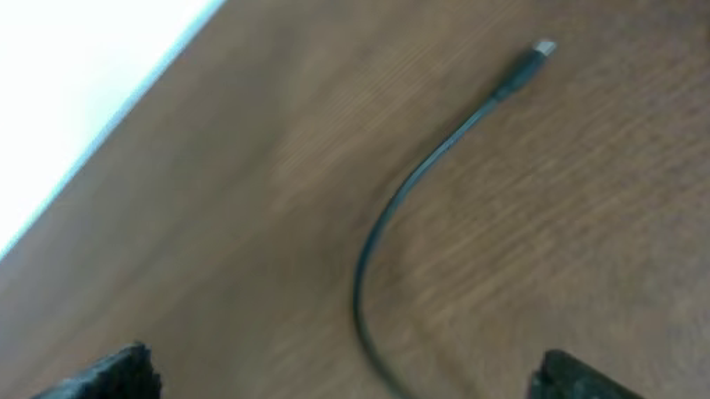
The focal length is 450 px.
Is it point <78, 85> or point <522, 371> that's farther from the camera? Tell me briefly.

Of point <78, 85> and point <522, 371>, the one sitting further away is point <78, 85>.

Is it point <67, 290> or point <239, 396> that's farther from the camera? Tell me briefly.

Of point <67, 290> and point <239, 396>, the one sitting further away is point <67, 290>.

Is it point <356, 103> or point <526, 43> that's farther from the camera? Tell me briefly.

Of point <356, 103> and point <526, 43>, the one sitting further away is point <356, 103>.

